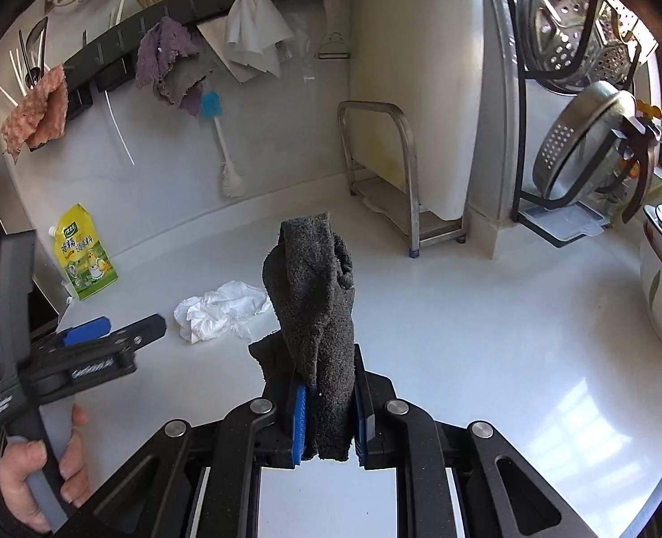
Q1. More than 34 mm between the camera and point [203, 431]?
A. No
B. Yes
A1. B.

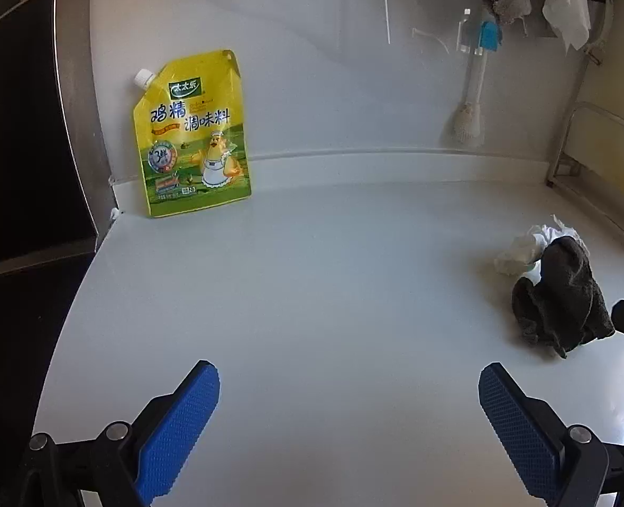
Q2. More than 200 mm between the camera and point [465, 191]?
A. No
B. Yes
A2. B.

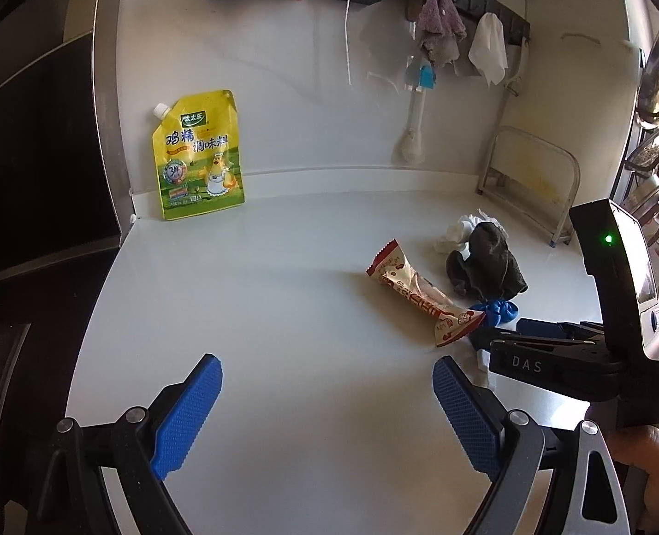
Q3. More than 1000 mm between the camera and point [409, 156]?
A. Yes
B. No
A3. B.

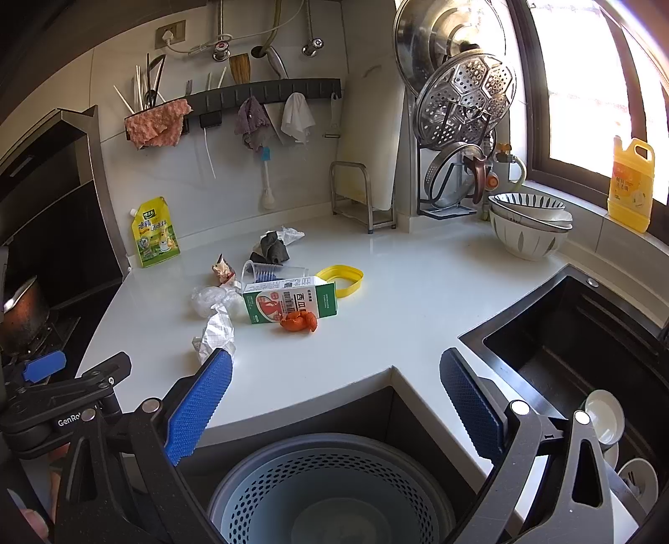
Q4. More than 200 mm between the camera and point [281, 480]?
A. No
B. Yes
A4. B.

